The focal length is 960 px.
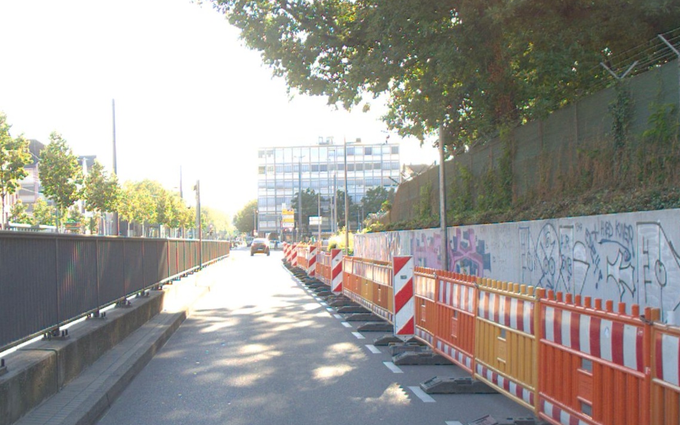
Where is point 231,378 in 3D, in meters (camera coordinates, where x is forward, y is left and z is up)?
(10.53, 1.19, -1.74)

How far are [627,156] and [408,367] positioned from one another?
24.7 ft

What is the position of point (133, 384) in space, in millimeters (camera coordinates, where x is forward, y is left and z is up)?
(9914, 2154, -1716)

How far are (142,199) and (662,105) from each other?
60.6 m

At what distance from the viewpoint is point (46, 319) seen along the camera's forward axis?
875 centimetres

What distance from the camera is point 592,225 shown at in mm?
14461

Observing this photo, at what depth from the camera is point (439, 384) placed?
9.70 meters

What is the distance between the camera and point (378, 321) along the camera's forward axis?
18.0 metres

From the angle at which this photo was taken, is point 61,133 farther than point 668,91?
Yes

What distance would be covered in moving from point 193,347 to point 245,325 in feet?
11.4

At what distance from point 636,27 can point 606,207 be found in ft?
19.1

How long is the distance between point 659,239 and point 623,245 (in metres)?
1.17

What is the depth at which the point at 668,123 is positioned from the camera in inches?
619

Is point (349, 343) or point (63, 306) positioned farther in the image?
point (349, 343)

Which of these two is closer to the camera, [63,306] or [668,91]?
[63,306]

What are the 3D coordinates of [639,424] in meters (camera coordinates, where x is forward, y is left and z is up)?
(5.94, -1.81, -1.23)

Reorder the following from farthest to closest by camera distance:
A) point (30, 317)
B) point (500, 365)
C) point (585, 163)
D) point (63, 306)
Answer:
1. point (585, 163)
2. point (63, 306)
3. point (500, 365)
4. point (30, 317)

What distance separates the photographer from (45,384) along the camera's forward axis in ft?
25.6

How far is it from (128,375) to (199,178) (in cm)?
2394

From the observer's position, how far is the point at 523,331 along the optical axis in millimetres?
8380

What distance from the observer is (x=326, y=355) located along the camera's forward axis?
12.8 metres

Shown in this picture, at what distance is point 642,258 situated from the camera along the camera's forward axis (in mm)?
12611

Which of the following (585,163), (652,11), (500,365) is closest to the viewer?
(500,365)
